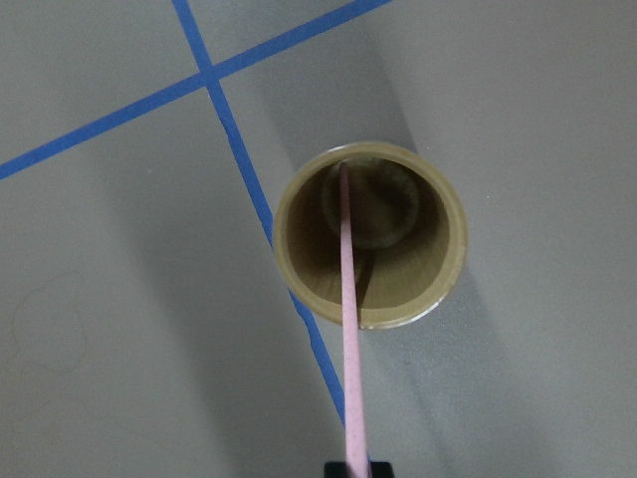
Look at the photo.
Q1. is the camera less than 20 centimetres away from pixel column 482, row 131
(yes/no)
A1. no

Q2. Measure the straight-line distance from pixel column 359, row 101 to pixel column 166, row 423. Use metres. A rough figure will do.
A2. 0.29 metres

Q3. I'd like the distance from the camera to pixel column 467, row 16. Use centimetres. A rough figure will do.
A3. 30 centimetres

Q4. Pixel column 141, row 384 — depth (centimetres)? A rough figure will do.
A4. 36 centimetres

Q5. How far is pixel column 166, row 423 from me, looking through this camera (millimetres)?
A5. 362 millimetres

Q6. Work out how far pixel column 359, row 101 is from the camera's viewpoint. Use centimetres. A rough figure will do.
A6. 31 centimetres

